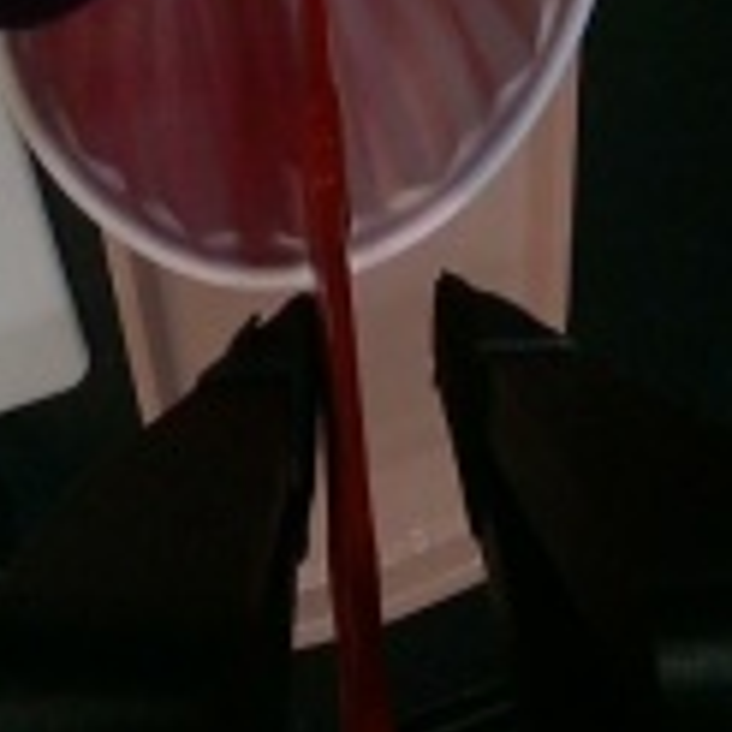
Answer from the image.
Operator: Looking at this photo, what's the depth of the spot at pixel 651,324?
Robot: About 40.0 cm
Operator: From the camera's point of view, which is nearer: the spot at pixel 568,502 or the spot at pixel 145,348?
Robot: The spot at pixel 568,502
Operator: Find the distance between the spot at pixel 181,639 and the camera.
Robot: About 7.3 cm
